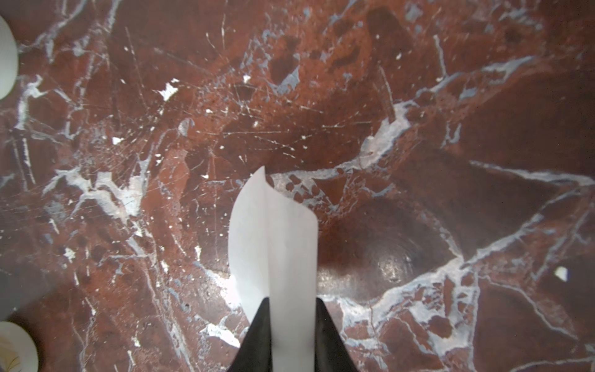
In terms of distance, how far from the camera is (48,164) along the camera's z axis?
15.4 cm

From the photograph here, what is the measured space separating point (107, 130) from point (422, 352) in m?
0.24

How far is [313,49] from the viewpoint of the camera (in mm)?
117

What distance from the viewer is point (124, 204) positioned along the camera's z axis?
0.15 meters

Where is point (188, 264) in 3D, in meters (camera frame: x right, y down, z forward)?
(-0.071, 0.050, 0.146)

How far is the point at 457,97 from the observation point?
0.11m

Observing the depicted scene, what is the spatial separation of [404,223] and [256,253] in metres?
0.09

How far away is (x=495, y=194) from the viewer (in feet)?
0.36

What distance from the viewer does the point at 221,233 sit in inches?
5.47

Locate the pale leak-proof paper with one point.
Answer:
(273, 232)

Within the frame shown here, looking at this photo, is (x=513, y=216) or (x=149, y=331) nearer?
(x=513, y=216)

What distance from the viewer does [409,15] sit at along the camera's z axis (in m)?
0.11

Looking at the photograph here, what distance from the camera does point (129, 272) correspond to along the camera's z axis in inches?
6.08

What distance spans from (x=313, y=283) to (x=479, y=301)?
11.4 cm

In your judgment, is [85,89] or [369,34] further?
[85,89]

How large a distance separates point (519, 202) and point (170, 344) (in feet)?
0.78

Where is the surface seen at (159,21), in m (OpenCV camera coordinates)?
(-0.080, -0.095, 0.128)

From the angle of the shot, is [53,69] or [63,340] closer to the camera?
[53,69]
